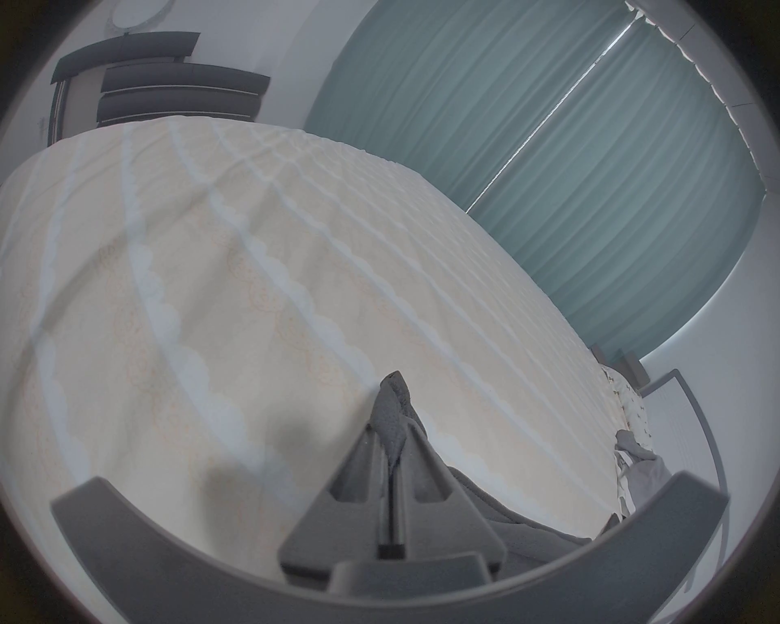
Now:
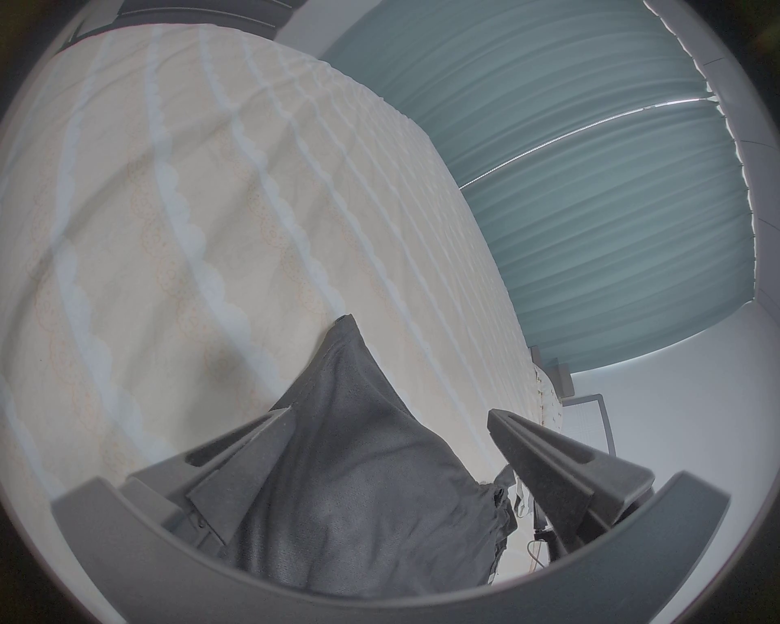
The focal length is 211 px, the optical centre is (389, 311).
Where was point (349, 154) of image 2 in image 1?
[343, 201]
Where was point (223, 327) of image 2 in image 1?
[208, 424]
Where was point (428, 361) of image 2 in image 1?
[495, 406]
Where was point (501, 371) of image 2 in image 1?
[574, 386]
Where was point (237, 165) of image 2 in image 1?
[217, 233]
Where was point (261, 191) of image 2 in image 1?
[245, 254]
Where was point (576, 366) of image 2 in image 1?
[641, 350]
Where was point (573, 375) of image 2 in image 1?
[642, 361]
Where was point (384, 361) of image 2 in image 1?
[440, 426]
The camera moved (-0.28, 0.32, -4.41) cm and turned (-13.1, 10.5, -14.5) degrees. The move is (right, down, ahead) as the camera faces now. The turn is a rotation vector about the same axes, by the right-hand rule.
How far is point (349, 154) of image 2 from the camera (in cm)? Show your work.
Same point in image 1: (343, 201)
Lens distortion: too large to triangulate
Depth ≈ 25.5 cm
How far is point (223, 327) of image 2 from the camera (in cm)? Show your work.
Same point in image 1: (208, 424)
Lens distortion: too large to triangulate
Depth ≈ 10.1 cm
